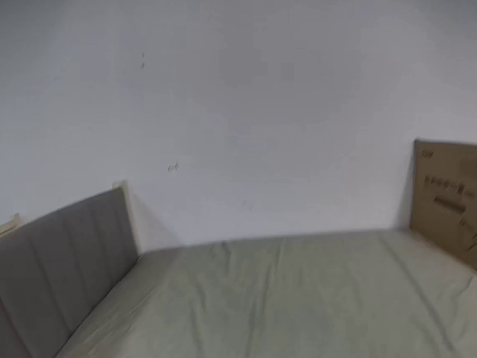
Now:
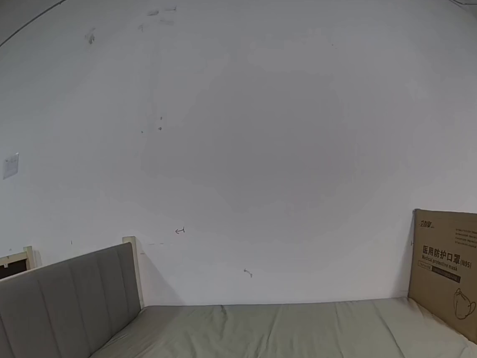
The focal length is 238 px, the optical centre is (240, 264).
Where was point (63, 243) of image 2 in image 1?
[51, 203]
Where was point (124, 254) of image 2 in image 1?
[117, 201]
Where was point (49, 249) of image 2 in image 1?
[36, 211]
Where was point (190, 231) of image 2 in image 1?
[183, 168]
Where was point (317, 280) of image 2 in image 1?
[319, 210]
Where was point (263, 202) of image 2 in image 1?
[258, 132]
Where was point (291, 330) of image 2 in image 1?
[298, 259]
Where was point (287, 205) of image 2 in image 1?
[284, 133]
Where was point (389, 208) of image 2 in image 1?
[389, 137]
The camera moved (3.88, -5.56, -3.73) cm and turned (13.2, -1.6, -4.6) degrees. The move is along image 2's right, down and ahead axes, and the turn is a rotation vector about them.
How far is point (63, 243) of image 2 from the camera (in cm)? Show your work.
In image 1: (51, 203)
Lens distortion: too large to triangulate
Estimated depth ≈ 121.0 cm
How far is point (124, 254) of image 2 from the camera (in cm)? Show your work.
In image 1: (117, 201)
Lens distortion: too large to triangulate
Estimated depth ≈ 104.4 cm
